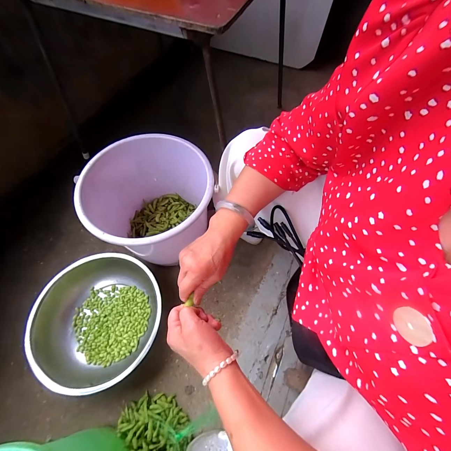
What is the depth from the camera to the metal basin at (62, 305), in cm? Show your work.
Opposite edges: (89, 255), (89, 395)
Actual size parallel to the image plane ≈ 41.8 cm
Size in the image = 395 - 255 = 140 px
Focal length ≈ 230 px
Distance = focal length * actual size / size in the image = 230 * 41.8 / 140 = 68.7 cm
